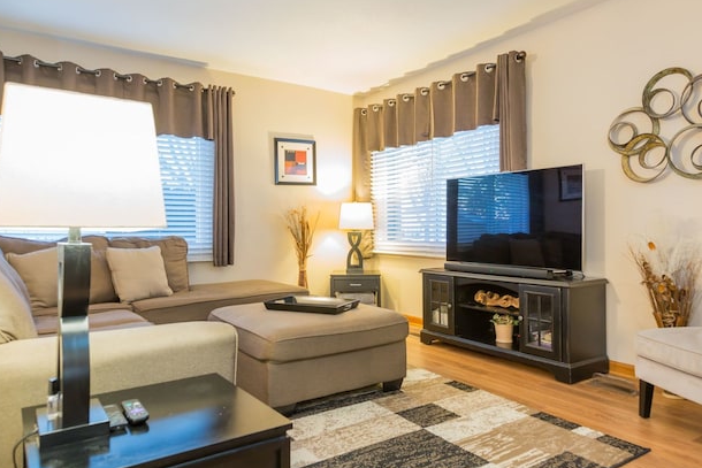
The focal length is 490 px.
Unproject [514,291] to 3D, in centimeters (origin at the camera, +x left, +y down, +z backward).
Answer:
(-123, 43, -365)

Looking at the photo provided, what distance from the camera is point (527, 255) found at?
3508mm

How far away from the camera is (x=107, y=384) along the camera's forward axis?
1463 millimetres

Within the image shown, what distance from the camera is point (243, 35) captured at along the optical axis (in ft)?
12.7

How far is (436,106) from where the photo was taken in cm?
442

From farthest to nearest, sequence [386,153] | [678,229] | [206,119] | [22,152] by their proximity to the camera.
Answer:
1. [386,153]
2. [206,119]
3. [678,229]
4. [22,152]

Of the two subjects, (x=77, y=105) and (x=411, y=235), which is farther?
(x=411, y=235)

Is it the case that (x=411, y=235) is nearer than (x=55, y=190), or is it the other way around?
(x=55, y=190)

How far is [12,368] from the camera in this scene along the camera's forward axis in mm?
1347

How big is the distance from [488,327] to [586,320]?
0.90 m

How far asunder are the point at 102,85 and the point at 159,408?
3.46m

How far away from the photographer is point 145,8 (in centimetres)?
340

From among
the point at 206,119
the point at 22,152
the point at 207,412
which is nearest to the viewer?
the point at 22,152

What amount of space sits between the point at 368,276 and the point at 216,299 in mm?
1676

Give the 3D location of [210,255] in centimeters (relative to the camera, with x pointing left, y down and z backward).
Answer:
(130, 20, -449)

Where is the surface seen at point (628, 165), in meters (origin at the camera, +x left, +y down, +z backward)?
(-1.80, -0.45, -3.15)

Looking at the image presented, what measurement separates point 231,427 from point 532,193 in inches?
114

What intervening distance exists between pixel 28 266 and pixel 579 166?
360 centimetres

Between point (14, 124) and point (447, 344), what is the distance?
361 cm

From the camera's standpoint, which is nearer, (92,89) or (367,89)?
(92,89)

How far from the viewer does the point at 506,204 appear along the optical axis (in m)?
3.65

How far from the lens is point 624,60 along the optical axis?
3.18 m

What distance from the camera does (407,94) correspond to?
15.6ft
